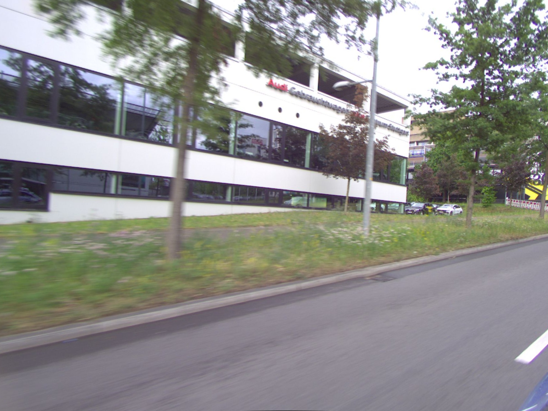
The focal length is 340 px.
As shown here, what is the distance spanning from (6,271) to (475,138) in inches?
553

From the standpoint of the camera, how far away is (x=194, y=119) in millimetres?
6150

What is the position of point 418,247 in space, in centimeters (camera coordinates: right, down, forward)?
(408, 115, 944)

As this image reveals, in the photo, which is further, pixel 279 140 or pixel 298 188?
pixel 279 140

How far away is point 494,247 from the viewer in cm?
1130

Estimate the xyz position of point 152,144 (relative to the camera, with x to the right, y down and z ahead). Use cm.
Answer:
(-576, -280, 1639)

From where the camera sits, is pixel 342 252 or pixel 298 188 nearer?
pixel 342 252

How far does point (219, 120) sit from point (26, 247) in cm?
371

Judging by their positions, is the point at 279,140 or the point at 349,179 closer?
the point at 279,140

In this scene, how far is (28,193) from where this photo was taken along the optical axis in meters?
13.6

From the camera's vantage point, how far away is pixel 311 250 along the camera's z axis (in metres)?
7.97

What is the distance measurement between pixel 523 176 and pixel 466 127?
113ft

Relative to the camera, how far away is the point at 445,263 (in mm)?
8400

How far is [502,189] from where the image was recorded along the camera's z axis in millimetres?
50070

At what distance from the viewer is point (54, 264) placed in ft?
16.9

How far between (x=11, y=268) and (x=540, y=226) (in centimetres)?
2107

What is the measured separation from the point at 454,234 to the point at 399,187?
18769mm

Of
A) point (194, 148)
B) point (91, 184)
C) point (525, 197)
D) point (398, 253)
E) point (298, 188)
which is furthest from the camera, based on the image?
point (525, 197)

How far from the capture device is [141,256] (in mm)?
6043

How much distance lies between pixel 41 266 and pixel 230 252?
3221 millimetres

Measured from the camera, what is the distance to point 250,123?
6.30 metres

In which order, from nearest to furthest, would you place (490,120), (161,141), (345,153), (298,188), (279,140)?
(490,120) < (161,141) < (345,153) < (298,188) < (279,140)

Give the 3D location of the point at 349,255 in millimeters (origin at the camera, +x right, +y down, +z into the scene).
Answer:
(1765, 1114, 7825)
